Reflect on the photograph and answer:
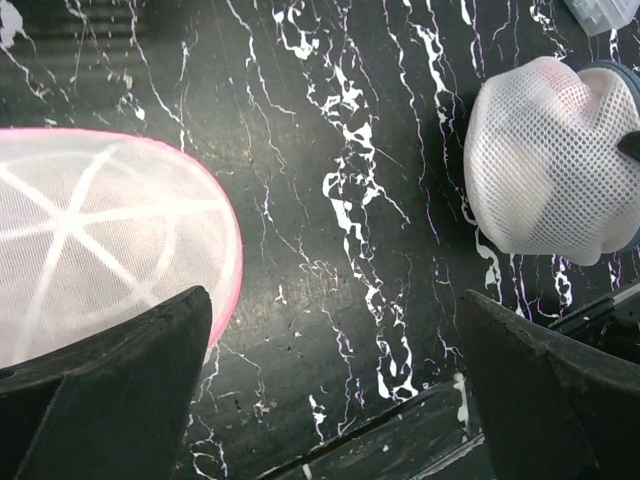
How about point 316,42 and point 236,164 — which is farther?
point 316,42

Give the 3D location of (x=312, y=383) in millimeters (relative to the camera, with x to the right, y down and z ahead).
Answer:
(-6, 117, 352)

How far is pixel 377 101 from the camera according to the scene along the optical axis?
0.373 meters

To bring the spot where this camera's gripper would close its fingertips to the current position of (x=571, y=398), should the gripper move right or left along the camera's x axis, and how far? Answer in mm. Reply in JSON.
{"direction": "right", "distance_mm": 40}

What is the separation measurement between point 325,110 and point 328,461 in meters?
0.292

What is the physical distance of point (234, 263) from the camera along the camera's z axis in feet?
0.723

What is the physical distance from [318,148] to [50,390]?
30.2 centimetres

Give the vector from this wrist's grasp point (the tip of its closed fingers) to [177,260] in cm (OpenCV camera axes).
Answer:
(-7.1, -0.9, 5.7)

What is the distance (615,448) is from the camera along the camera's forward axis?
0.204ft

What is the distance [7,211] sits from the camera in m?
0.189

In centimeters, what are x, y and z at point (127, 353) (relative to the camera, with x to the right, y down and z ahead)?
(-4.0, 2.4, 9.2)

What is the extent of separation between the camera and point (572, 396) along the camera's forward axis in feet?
0.243

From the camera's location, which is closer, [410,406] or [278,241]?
[278,241]

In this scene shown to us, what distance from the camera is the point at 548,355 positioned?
84mm

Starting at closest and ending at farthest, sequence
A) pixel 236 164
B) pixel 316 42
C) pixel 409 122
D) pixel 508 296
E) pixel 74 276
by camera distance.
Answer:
pixel 74 276 → pixel 236 164 → pixel 316 42 → pixel 409 122 → pixel 508 296

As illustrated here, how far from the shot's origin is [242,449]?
1.079 feet

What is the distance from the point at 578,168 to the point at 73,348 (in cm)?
32.8

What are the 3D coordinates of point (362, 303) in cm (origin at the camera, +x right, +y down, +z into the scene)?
(3.7, 5.4, 37.0)

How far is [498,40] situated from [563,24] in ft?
0.355

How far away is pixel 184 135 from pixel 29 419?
27.0cm

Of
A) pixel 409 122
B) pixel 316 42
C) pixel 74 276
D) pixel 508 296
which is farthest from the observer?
pixel 508 296

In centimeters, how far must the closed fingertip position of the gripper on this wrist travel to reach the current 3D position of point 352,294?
22.0

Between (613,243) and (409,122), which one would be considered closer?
(613,243)

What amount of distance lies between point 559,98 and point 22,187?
34.0 cm

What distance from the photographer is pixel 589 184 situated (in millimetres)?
303

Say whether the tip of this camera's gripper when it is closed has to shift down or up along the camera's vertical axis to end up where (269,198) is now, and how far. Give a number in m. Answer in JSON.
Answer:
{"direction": "up", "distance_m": 0.051}

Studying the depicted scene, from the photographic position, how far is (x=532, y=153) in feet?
1.048
